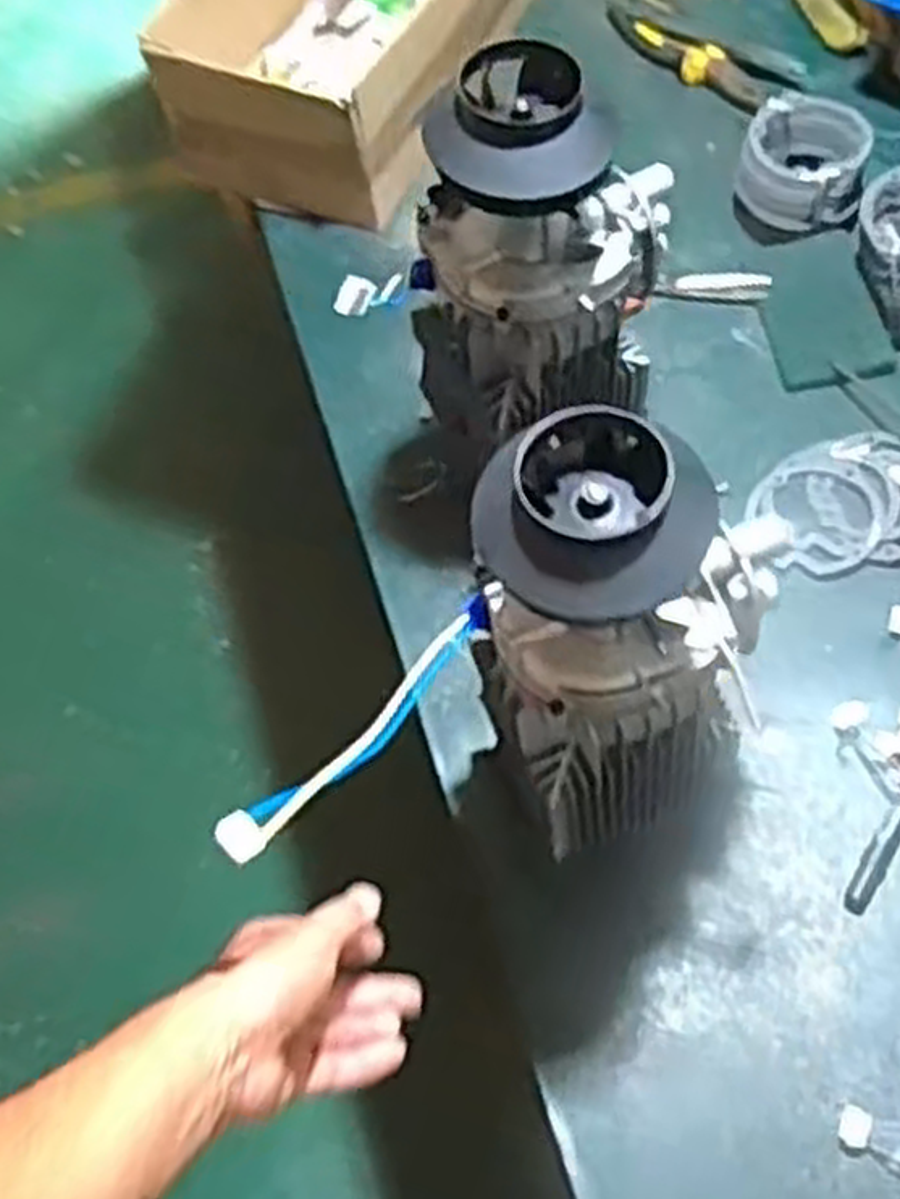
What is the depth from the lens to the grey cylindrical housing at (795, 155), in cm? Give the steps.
Edges: (798, 92), (798, 236)
Real span across the view: about 12.0 cm
Span in the image = 236 - 92 = 144 px
Focal length: about 1280 px
Depth = focal length * real span / span in the image = 1280 * 12.0 / 144 = 106.7 cm
